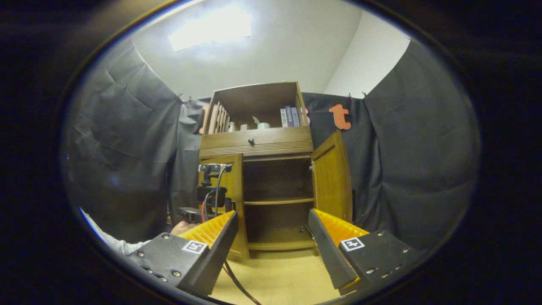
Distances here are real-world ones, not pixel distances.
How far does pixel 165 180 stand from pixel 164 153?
219 mm

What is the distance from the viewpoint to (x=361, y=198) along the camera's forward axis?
82.7cm

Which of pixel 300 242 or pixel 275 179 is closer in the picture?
pixel 300 242

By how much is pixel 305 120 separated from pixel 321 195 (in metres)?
0.46

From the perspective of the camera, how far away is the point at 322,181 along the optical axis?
0.47m

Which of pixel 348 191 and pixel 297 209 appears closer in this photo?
pixel 348 191

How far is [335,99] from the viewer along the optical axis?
1193mm

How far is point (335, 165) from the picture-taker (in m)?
0.35

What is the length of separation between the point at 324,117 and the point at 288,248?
1171 mm

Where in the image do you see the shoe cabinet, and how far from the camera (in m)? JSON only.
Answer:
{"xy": [258, 144], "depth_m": 0.603}

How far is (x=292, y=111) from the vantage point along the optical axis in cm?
93.6

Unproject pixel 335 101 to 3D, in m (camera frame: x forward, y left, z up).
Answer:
(1.186, -0.659, 0.643)

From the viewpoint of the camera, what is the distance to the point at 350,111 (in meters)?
1.11

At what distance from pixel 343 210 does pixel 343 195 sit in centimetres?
4.7

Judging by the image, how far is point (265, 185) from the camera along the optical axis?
908 millimetres

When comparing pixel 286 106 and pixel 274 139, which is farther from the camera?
pixel 286 106

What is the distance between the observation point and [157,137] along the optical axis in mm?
707

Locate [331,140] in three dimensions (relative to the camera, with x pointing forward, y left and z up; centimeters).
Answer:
(36.8, -17.4, 5.1)
